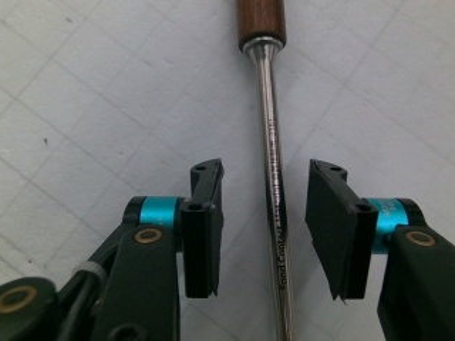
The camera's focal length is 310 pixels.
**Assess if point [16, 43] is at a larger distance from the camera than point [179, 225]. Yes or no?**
Yes

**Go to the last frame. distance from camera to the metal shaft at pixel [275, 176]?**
10.3 centimetres

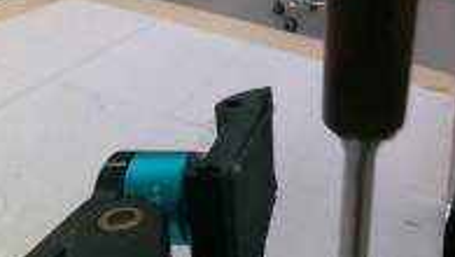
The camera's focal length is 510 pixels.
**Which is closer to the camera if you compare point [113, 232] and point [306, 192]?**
Point [113, 232]

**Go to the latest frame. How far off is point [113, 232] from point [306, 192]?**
32.6 centimetres

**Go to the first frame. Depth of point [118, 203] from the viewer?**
11.1 centimetres

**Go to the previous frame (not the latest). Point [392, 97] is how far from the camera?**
11.7 centimetres

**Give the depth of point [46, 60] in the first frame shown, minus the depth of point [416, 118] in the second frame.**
-37.2 centimetres

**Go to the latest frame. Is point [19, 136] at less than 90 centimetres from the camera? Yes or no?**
Yes

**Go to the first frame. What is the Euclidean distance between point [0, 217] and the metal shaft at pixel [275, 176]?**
9.7 centimetres

